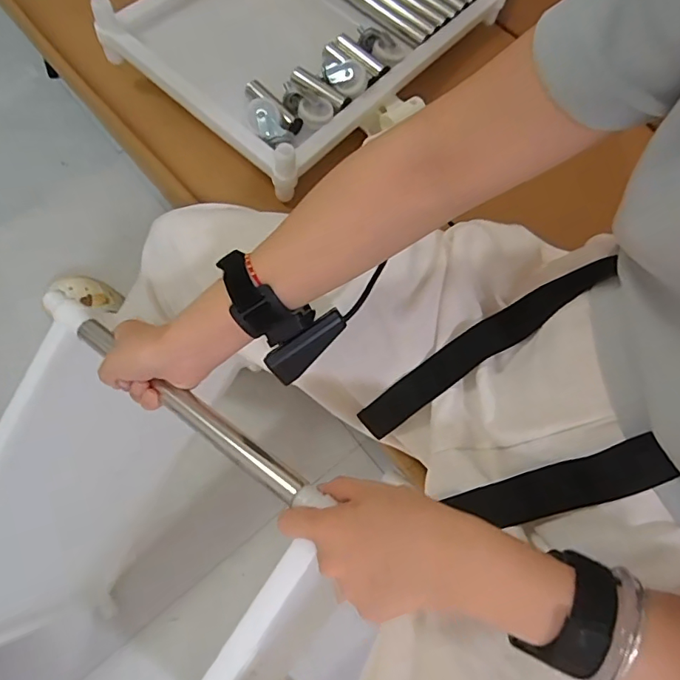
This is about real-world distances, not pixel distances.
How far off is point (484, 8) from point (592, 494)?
65.5 centimetres

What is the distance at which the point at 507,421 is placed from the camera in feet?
1.254

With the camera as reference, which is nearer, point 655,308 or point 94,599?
point 655,308

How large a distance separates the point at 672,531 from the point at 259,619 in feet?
0.856

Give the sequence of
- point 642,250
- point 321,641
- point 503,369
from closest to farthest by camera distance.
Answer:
point 642,250 → point 503,369 → point 321,641

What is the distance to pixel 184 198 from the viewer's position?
1.988ft

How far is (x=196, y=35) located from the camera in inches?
24.79

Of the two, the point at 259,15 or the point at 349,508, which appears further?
the point at 259,15

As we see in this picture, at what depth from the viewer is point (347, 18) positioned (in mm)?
705

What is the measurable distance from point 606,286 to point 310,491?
0.253 meters

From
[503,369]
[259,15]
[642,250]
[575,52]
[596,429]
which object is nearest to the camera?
[575,52]

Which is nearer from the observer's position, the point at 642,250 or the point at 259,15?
the point at 642,250

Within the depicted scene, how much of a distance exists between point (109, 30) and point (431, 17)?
1.374 feet

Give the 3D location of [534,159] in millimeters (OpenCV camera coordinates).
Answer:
(108, -100, 278)

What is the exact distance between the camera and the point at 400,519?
291 millimetres

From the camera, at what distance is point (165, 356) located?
373mm

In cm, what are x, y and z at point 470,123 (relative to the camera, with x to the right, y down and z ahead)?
(7.2, -11.9, 27.7)

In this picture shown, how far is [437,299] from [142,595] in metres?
0.649

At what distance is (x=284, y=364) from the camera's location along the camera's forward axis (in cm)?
39.1

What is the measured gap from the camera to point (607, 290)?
0.349 meters

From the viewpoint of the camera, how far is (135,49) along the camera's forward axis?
0.580m

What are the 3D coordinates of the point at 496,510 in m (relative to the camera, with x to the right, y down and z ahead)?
(0.117, 0.127, 0.375)

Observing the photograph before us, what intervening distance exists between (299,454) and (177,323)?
507mm
